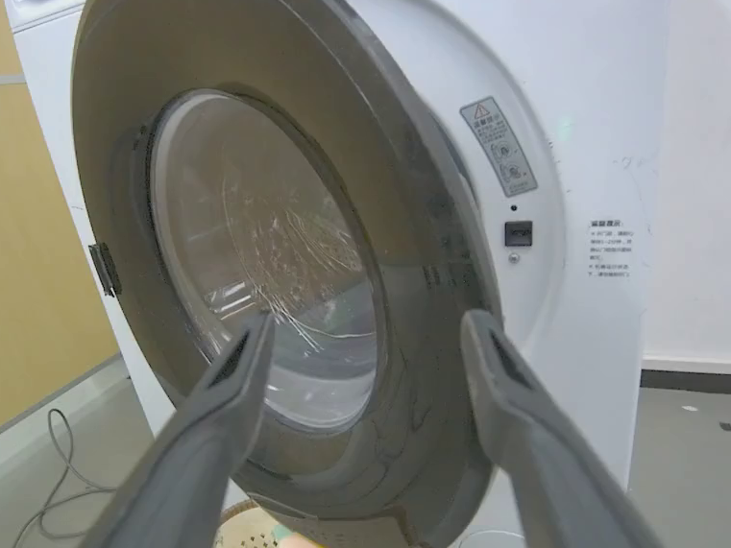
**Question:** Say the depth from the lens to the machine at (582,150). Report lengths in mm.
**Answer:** approx. 342 millimeters

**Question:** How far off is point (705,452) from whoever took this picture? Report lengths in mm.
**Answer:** approx. 737 millimeters

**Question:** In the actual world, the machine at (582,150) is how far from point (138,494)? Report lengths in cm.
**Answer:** approx. 35.6 centimeters

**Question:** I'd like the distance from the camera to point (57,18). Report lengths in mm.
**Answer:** approx. 479 millimeters

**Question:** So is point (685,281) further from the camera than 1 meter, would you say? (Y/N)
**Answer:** N

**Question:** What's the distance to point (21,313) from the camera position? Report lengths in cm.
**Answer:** approx. 101.1 centimeters

